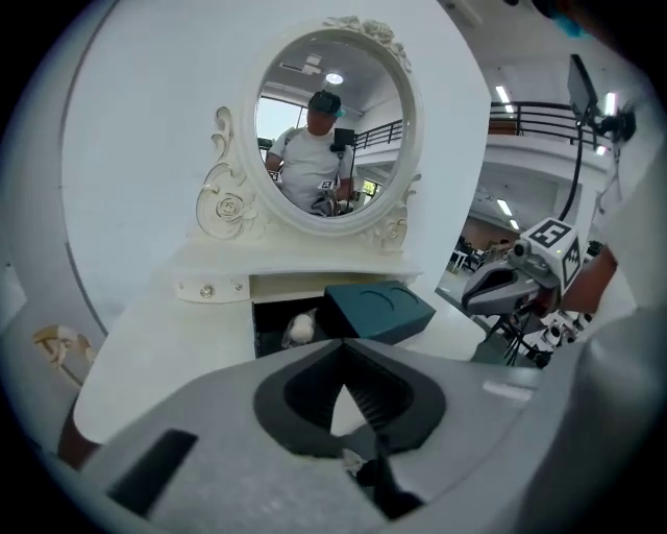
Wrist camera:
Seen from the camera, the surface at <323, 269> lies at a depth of 0.385 m.
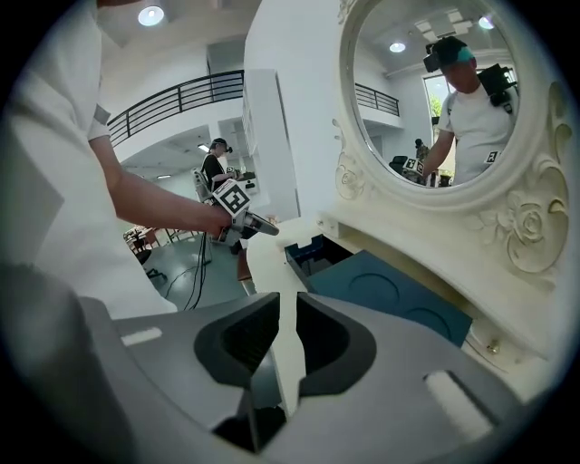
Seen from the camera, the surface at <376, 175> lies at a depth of 0.345 m.
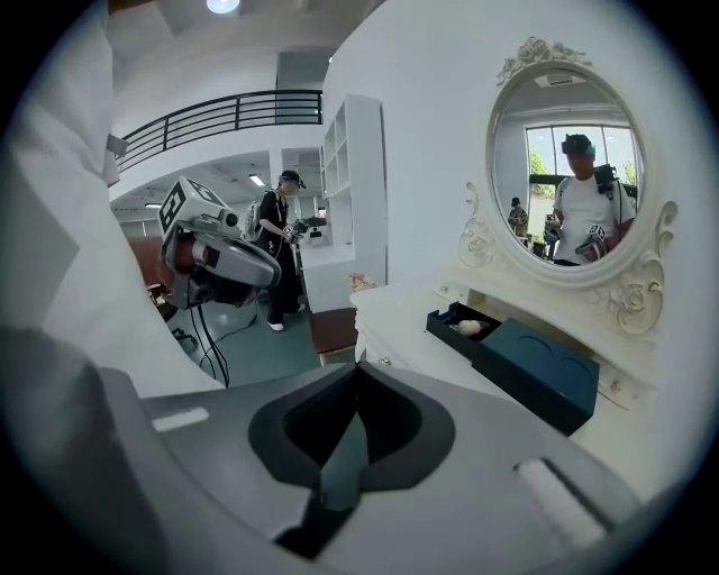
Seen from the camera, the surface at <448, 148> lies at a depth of 0.522 m.
